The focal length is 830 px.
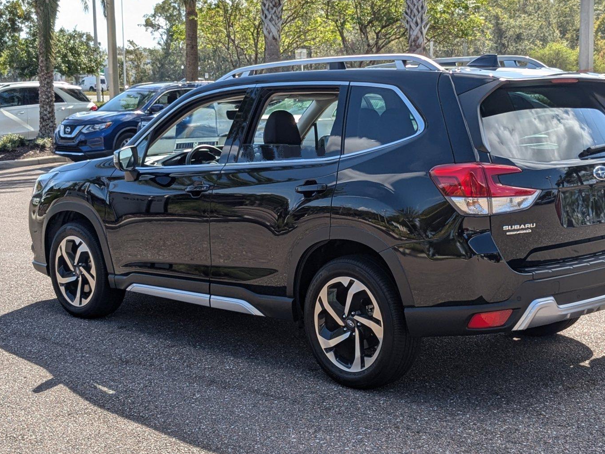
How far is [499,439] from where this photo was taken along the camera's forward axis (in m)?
3.98

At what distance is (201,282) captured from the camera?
5.51 m

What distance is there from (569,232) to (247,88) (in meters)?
2.27

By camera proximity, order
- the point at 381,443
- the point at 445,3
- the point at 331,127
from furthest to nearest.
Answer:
the point at 445,3 → the point at 331,127 → the point at 381,443

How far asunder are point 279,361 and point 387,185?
1.52 m

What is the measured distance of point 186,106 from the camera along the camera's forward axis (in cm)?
574

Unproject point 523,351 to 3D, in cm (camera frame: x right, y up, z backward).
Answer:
(144, -81, -536)

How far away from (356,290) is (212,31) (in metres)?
35.3

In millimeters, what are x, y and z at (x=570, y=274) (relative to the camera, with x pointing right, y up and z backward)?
(1408, -251, -4315)

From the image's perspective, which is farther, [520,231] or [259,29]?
[259,29]

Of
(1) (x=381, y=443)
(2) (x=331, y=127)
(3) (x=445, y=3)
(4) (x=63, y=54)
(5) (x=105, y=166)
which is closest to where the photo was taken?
(1) (x=381, y=443)

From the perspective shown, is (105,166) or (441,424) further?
(105,166)

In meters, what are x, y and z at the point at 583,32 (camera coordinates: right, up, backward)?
(6.06, 4.19, -17.63)

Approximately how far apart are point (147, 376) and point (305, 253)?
1.24 m

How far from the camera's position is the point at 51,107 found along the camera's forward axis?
22.4 meters

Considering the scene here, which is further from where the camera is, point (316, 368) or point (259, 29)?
point (259, 29)

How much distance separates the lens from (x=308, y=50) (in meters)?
40.2

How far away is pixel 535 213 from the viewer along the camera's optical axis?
422 centimetres

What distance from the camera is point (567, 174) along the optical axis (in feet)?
14.3

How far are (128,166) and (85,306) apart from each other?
120cm

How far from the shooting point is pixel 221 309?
5.73m

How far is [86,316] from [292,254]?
2248 mm

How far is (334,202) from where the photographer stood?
15.2 ft
